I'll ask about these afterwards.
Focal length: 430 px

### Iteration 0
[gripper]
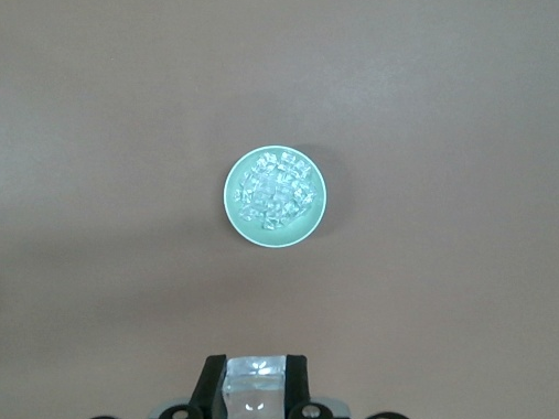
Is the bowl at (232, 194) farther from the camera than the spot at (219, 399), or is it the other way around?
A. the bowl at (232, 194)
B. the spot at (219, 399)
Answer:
A.
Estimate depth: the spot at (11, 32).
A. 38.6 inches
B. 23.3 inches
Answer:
B.
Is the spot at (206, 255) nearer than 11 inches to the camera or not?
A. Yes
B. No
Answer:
B.

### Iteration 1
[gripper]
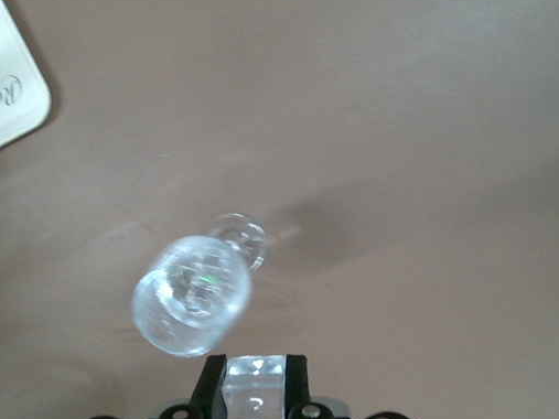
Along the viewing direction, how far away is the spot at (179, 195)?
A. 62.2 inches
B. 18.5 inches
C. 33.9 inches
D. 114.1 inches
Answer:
B.
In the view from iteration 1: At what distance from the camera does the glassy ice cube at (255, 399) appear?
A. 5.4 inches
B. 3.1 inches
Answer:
A.
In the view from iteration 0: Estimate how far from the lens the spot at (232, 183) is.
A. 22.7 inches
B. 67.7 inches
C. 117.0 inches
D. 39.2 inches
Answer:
A.

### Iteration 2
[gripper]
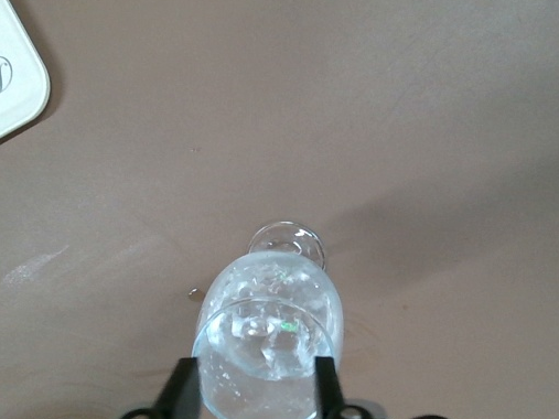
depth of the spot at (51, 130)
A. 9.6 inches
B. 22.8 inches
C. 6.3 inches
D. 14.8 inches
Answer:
D.

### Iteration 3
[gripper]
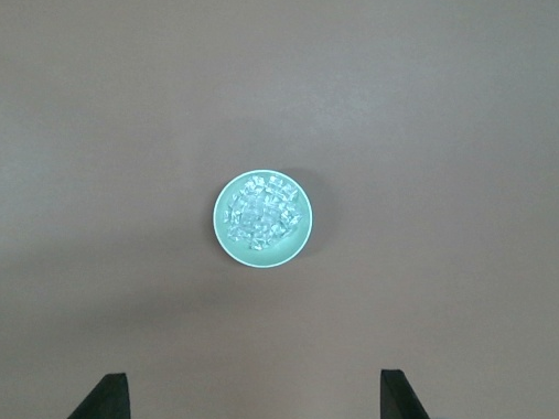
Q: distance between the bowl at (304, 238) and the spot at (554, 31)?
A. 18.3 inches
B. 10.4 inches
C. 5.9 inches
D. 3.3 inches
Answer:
A.
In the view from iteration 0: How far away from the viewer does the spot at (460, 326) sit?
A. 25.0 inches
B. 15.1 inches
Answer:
A.
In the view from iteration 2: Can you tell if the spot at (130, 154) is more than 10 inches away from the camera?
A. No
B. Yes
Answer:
B.
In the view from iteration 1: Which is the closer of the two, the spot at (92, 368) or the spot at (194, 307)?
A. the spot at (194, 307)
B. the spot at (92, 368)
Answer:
A.
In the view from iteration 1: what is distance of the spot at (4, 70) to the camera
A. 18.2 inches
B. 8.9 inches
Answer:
A.
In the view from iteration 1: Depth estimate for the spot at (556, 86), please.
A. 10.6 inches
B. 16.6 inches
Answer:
B.
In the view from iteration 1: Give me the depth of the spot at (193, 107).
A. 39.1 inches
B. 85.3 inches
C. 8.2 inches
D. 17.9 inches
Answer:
D.
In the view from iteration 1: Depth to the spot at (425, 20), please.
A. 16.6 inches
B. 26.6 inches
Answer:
A.
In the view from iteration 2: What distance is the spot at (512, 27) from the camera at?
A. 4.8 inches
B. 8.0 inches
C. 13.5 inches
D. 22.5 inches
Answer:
C.
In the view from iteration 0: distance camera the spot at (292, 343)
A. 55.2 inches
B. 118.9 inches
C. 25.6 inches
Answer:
C.
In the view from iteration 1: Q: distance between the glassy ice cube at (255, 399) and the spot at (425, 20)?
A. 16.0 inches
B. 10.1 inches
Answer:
A.
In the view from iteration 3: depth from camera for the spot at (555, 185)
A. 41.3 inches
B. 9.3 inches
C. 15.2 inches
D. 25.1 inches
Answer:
D.
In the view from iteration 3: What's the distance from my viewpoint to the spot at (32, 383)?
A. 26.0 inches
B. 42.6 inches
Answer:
A.
